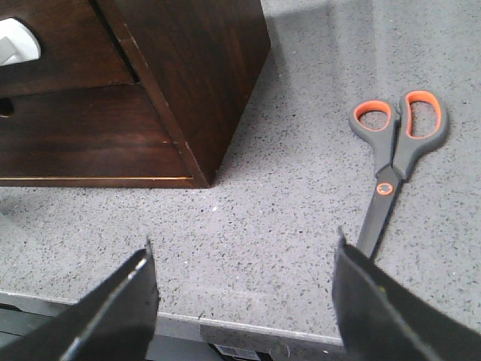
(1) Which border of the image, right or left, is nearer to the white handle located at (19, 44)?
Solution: left
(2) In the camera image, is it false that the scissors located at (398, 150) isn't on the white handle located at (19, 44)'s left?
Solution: no
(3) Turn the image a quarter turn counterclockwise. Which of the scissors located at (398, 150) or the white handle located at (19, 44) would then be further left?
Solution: the white handle
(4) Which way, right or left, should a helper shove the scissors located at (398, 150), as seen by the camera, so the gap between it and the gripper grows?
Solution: right
